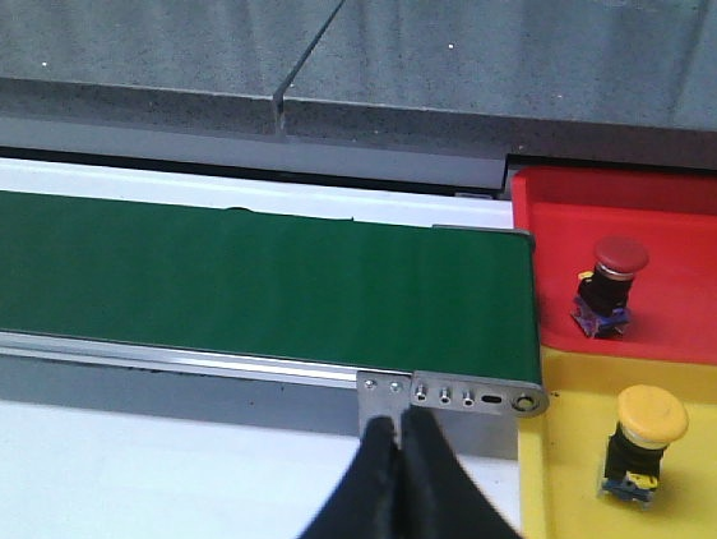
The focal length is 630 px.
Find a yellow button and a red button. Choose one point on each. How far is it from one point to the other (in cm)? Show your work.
Yellow button: at (651, 411), depth ≈ 34.5 cm
Red button: at (620, 254), depth ≈ 44.6 cm
Difference across the image ≈ 9.4 cm
Depth difference = 44.6 − 34.5 = 10.1 cm
Distance = √(difference across the image² + depth difference²) = √(9.4² + 10.1²) = 13.8 cm
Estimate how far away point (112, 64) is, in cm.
64.4
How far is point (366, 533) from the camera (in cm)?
7.5
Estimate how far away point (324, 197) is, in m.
0.638
